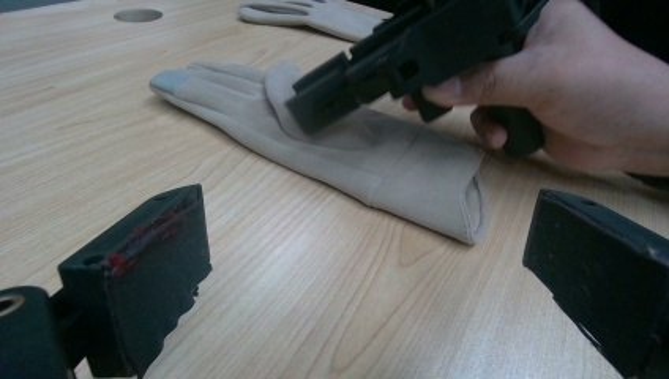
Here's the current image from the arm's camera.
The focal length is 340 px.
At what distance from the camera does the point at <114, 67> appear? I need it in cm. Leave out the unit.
28.8
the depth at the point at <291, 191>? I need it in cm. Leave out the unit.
19.4
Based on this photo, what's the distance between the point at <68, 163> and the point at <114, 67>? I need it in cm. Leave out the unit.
13.2
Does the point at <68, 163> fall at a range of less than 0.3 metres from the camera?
Yes
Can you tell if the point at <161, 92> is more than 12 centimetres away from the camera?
Yes
